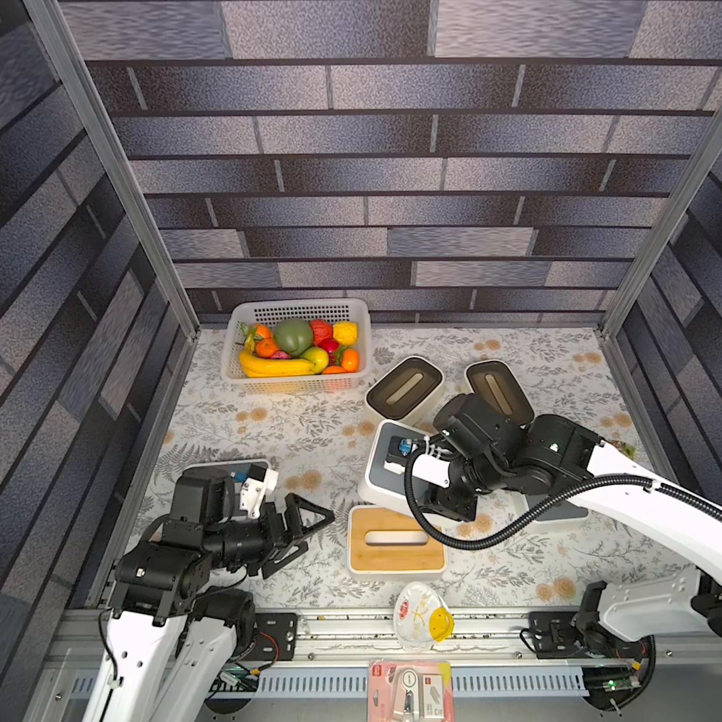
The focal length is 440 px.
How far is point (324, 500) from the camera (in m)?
0.92
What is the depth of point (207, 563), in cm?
51.2
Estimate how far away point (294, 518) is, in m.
0.58
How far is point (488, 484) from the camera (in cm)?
54.3
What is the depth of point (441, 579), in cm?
81.8
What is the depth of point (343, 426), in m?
1.03
